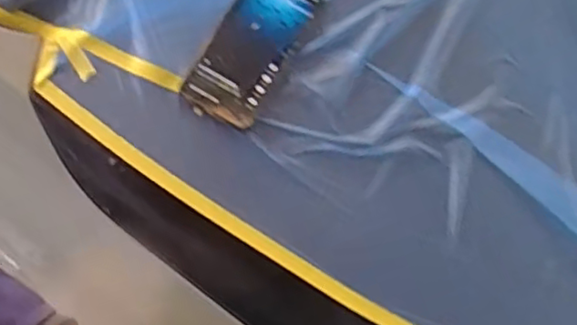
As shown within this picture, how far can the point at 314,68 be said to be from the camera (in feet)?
2.048

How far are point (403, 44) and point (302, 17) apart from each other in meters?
0.104

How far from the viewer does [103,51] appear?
60.1 centimetres

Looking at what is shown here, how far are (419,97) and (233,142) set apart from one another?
7.41 inches

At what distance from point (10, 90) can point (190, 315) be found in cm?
31.4

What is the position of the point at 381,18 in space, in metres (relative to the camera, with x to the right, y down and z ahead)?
(0.092, -0.142, 0.646)

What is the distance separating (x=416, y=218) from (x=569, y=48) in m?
0.256

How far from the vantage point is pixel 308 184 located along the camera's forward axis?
2.005ft

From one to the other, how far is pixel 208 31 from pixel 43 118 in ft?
0.585

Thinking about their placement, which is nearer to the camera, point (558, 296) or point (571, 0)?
point (558, 296)

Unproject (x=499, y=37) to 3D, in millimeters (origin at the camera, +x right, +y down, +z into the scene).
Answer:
(216, -128, 670)

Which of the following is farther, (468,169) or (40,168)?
(40,168)

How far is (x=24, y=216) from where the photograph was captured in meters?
0.720

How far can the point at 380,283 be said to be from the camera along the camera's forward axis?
0.607 m

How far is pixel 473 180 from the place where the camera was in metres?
0.623

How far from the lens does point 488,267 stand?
1.995ft

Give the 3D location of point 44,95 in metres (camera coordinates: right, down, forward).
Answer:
(-0.229, -0.063, 0.599)

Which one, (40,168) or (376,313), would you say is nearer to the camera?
(376,313)

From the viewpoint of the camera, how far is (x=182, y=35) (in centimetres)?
61.2

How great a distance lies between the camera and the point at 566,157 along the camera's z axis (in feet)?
2.137

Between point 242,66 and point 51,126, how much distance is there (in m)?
0.190
